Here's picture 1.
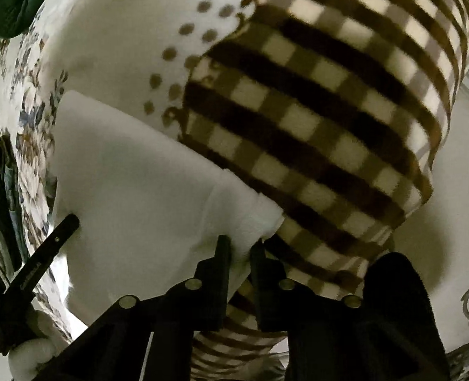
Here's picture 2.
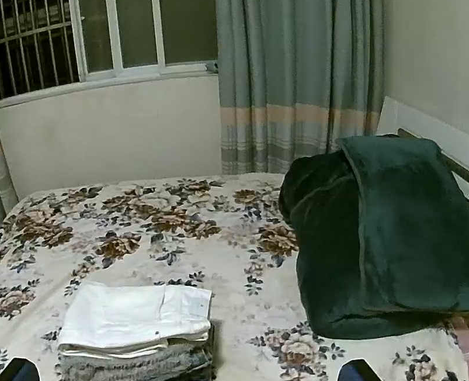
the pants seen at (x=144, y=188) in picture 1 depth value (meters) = 0.14
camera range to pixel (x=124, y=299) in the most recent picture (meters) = 0.50
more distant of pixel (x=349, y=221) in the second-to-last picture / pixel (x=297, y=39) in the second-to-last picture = pixel (x=349, y=221) in the second-to-last picture
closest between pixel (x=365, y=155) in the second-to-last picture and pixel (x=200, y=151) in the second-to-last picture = pixel (x=365, y=155) in the second-to-last picture
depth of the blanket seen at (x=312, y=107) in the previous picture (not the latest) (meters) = 0.11
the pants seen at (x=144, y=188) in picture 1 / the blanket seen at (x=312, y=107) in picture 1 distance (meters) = 0.12
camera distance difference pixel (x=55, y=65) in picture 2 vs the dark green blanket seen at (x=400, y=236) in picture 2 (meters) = 0.67
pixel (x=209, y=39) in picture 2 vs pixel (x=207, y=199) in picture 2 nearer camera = pixel (x=207, y=199) in picture 2
